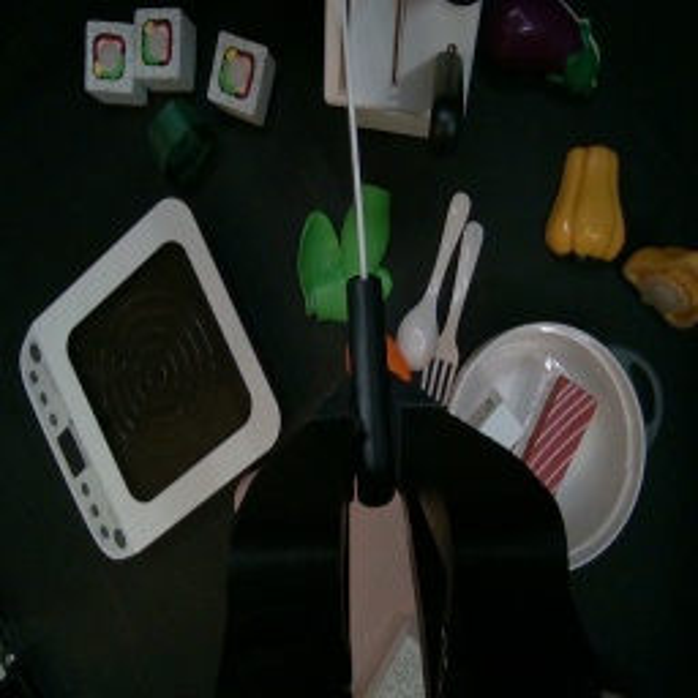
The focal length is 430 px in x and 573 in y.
Report the depth value at the spot at <265, 328>. Use cm. Return JSON.
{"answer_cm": 34.0}
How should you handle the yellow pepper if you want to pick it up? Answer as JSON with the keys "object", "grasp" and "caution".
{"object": "yellow pepper", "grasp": "close the jaws gently around the middle of its body", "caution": "avoid squeezing hard, as its smooth rounded surface may slip or dent"}
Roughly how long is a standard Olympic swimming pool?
A standard Olympic swimming pool is 50 metres long.
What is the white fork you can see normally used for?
A fork is normally used for picking up food and eating it.
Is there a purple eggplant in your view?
Yes, a purple eggplant with a green stem is near the top right.
How far does the white bowl @ <609, 451> lie from the point of view of this shot in cm? Return JSON.
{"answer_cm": 27.9}
